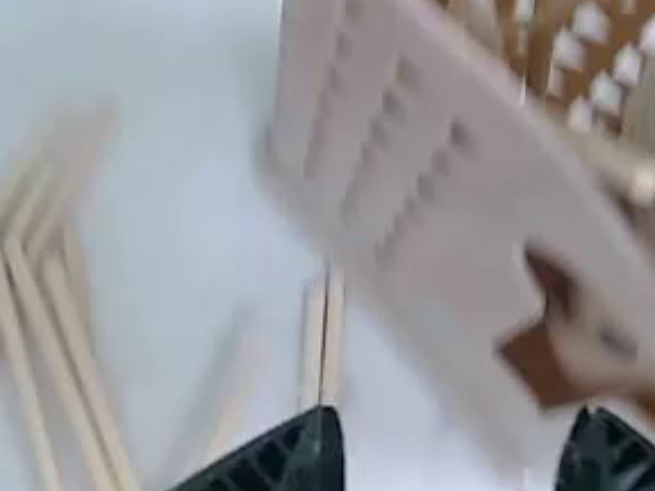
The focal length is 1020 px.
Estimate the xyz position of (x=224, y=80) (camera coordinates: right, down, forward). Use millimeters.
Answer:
(-33, -54, 340)

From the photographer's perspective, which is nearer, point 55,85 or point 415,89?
point 415,89

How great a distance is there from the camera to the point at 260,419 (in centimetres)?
31.0

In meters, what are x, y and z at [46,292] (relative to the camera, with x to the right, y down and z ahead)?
(-0.084, 0.014, 0.317)

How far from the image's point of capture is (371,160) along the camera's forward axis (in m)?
0.250

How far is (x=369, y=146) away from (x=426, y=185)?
0.020 metres

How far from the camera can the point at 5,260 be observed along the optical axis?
12.53 inches

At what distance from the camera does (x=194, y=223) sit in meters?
0.326

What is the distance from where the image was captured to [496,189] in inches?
8.12

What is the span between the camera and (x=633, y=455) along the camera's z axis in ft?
0.384

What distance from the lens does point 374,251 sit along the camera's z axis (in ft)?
0.946

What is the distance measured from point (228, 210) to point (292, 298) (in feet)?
0.115

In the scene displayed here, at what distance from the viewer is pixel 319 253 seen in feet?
1.068

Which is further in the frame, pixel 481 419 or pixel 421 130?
pixel 481 419

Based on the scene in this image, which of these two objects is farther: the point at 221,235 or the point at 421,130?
the point at 221,235

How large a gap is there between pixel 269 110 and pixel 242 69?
0.055 feet

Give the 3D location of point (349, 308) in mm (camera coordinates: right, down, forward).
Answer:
(7, 20, 322)

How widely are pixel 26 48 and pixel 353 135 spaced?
5.49 inches

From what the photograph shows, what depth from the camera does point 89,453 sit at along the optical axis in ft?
0.995

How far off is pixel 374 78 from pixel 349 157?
0.140 feet

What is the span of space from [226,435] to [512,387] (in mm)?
92
